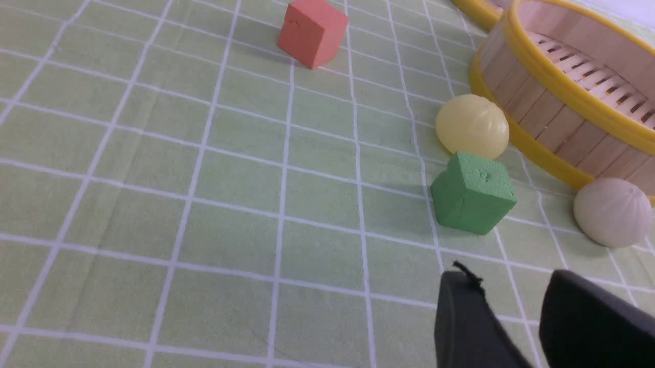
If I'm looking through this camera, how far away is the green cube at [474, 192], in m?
0.260 meters
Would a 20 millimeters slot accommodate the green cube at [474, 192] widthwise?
no
